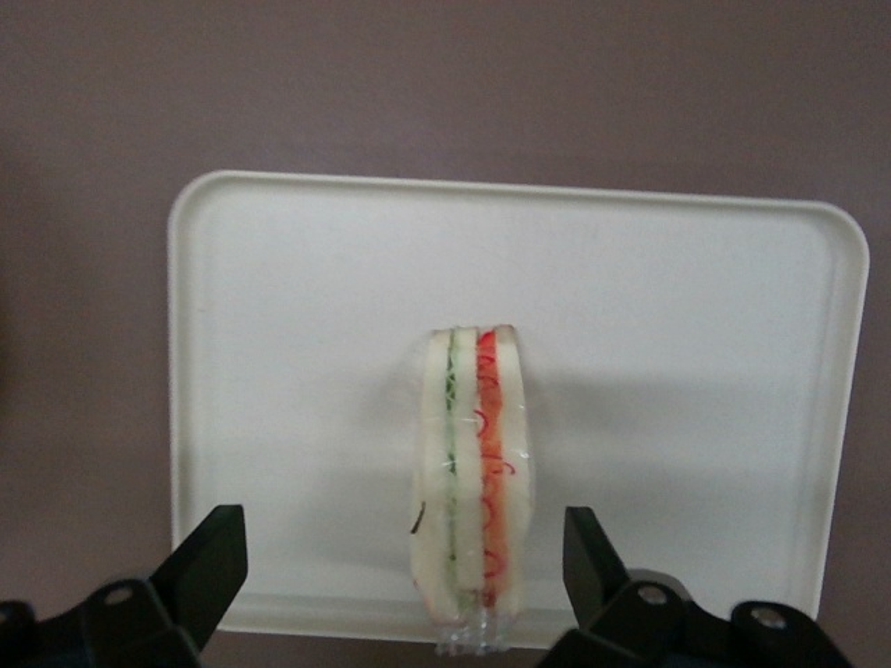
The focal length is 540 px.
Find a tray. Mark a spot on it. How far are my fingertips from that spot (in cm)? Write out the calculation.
Where the fingertips would meet: pixel (409, 514), depth ≈ 16.3 cm
Tray: pixel (279, 350), depth ≈ 30.9 cm
Forward = object depth - fingertip depth = 30.9 - 16.3 = 14.6 cm
Right of the fingertips ≈ -8.5 cm
Down from the fingertips ≈ -4.7 cm
Total distance = √(forward² + right² + down²) = √(14.6² + (-8.5)² + (-4.7)²) = 17.5 cm
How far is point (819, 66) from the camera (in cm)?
28.9
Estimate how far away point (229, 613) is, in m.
0.324
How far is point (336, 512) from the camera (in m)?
0.320
